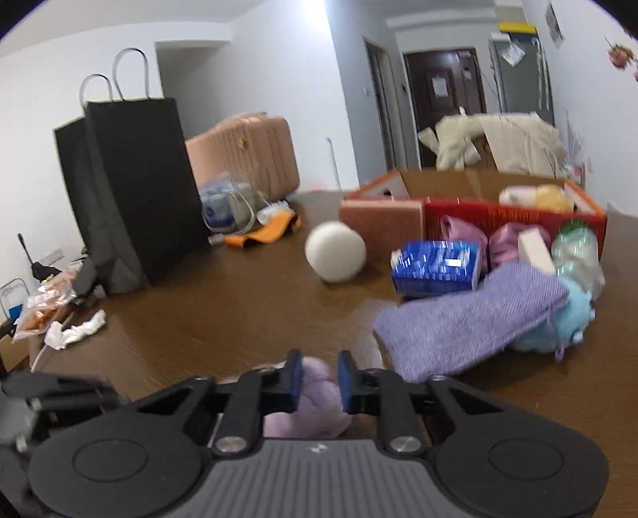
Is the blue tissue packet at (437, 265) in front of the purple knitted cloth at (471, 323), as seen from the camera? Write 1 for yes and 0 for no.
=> 0
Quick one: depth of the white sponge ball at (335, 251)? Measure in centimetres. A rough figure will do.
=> 30
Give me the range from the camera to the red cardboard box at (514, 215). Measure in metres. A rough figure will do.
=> 0.26
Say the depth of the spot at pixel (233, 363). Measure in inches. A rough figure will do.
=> 9
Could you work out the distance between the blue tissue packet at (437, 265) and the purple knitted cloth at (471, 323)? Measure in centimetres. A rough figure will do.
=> 8
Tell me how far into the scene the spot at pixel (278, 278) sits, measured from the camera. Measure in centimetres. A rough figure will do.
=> 36
